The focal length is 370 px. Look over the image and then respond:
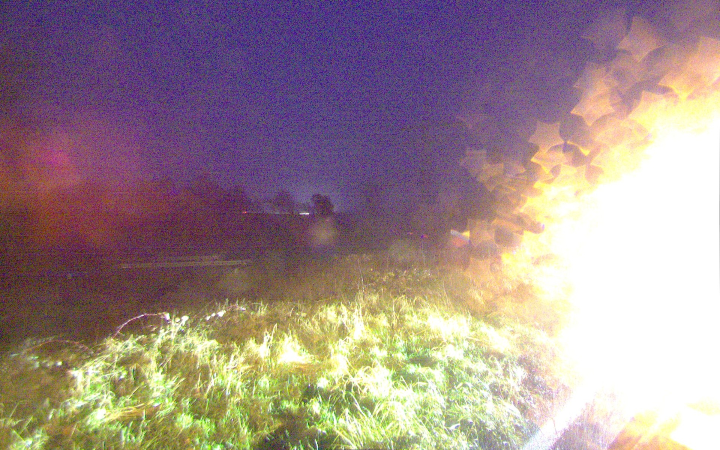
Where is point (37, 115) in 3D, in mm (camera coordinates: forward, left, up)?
(19442, 16589, 5291)

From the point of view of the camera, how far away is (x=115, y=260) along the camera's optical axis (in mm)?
33663

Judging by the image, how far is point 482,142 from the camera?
226 centimetres

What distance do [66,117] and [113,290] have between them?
10.7 m

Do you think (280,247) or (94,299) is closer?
(94,299)

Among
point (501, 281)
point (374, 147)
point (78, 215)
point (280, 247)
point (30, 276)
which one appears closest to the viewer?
point (374, 147)

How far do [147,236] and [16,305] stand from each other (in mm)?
60397

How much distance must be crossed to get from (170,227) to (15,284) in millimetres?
58395

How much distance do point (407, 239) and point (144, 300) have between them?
54175mm

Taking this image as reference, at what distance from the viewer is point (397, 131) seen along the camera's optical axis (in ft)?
7.61

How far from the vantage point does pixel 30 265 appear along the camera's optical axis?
35.0m

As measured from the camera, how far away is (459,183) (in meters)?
2.34

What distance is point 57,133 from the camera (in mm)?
19227

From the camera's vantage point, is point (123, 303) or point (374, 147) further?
point (123, 303)

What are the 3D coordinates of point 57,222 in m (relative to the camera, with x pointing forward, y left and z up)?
(64.56, 51.68, -0.32)

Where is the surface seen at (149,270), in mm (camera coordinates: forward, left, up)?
(27190, 15051, -3510)

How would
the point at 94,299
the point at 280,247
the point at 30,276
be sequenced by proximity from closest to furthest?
the point at 94,299 → the point at 30,276 → the point at 280,247

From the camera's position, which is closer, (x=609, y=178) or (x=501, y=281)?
(x=501, y=281)

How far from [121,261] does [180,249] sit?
21.1 metres

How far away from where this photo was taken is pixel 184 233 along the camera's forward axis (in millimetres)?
79143

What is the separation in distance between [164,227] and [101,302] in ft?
202

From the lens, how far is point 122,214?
76024 millimetres

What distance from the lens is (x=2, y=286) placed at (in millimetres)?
22448
